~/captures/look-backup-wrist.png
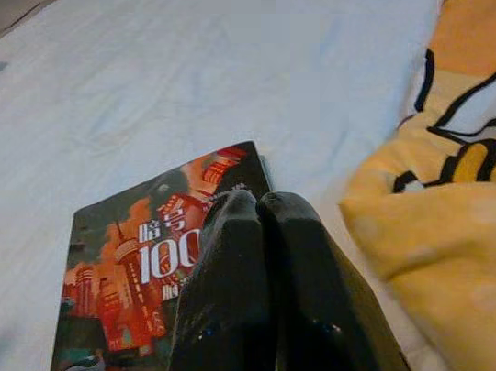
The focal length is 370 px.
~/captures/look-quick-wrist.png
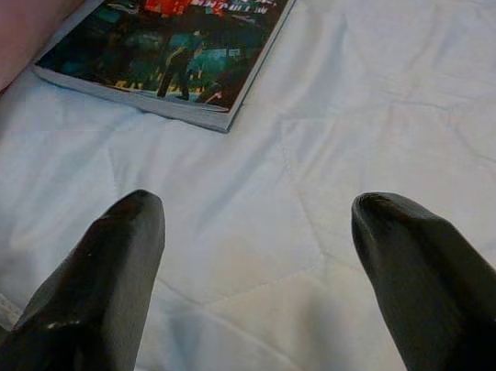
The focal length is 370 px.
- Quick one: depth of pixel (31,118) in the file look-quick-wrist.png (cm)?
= 22.7
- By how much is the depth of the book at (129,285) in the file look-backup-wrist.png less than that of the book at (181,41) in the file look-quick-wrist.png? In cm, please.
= 5.3
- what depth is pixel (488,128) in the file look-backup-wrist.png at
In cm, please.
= 19.1
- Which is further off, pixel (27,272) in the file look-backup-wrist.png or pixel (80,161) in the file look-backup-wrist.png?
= pixel (80,161) in the file look-backup-wrist.png
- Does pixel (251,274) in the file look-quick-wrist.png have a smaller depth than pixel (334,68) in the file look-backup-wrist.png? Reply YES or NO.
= YES
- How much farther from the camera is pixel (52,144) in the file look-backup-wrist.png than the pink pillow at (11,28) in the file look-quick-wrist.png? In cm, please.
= 14.1
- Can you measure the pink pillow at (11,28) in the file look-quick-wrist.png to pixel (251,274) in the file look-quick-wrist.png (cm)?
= 21.3
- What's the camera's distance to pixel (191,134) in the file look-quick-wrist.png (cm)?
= 22.5
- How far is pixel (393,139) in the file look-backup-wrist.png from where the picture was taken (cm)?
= 21.2
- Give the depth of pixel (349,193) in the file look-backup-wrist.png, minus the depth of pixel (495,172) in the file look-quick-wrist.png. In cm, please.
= -4.5
